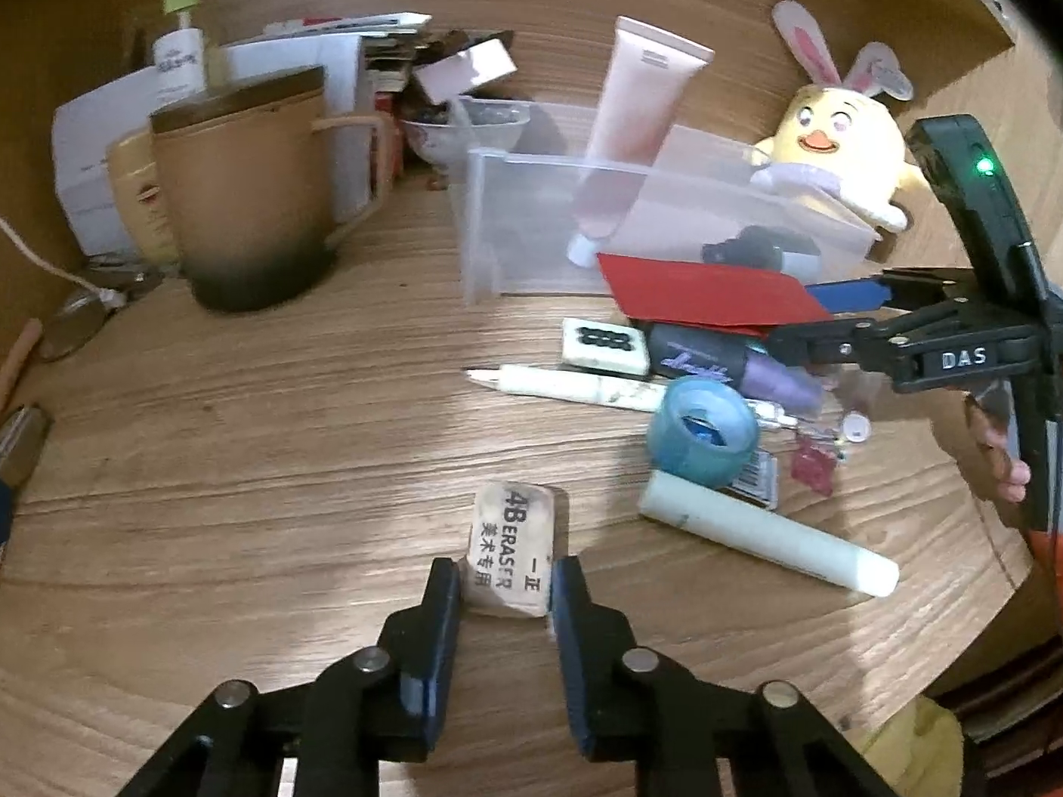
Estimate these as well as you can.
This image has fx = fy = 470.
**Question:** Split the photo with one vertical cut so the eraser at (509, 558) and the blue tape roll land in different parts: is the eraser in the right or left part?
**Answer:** Left

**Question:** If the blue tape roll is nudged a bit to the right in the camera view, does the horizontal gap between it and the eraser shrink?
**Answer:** No

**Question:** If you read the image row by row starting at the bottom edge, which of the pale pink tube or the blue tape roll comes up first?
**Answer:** The blue tape roll

